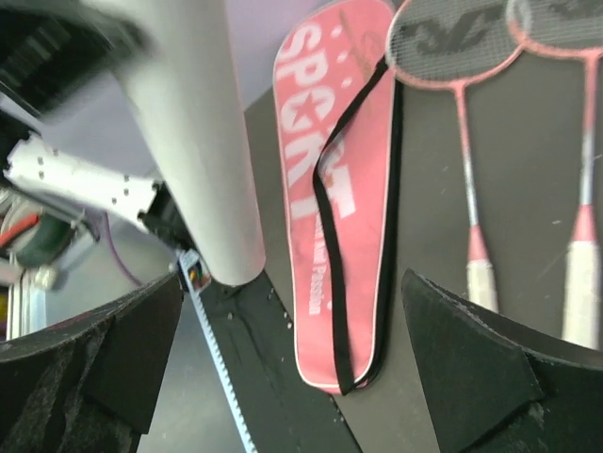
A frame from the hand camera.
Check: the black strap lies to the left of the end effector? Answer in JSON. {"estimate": false}
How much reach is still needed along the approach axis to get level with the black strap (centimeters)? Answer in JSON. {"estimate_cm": 8.1}
